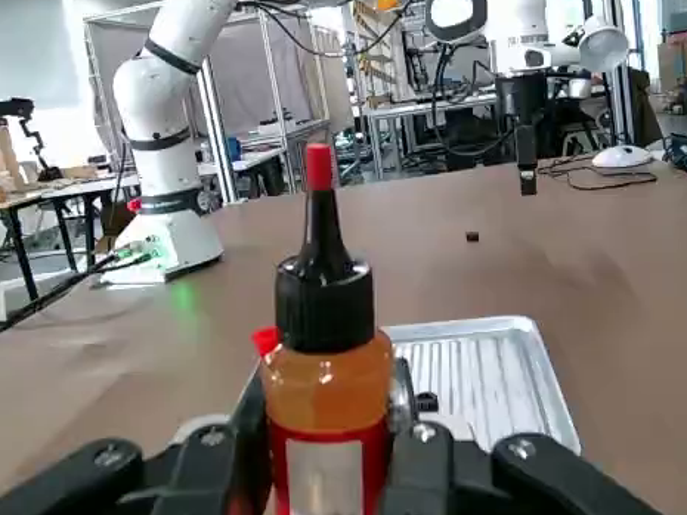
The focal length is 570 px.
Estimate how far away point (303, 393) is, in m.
0.114
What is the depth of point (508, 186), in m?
1.337
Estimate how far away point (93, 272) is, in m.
1.031
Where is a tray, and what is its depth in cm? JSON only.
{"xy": [486, 366], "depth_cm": 55.5}
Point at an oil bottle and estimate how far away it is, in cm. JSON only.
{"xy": [328, 369], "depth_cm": 11.4}
